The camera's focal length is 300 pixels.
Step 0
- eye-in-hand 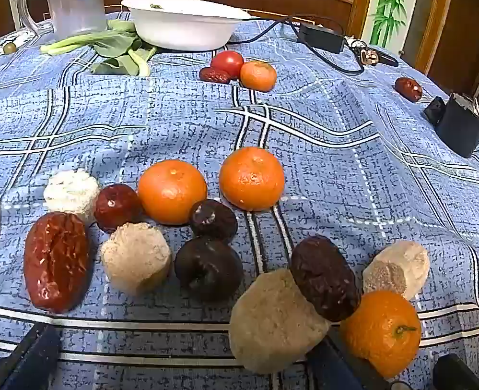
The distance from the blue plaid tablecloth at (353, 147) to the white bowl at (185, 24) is 8.1 in.
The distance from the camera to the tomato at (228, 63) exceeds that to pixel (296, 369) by 6.2 in.
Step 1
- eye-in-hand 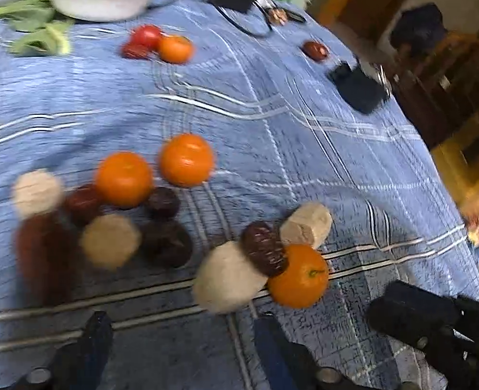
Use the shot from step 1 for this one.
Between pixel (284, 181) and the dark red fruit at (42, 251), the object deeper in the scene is pixel (284, 181).
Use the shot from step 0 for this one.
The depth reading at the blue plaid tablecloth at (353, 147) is 8.3 in.
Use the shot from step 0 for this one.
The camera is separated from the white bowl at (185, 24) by 10.6 in.
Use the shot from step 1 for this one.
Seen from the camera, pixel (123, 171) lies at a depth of 5.8 in.
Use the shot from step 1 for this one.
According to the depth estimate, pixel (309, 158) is 9.4 in from the camera.
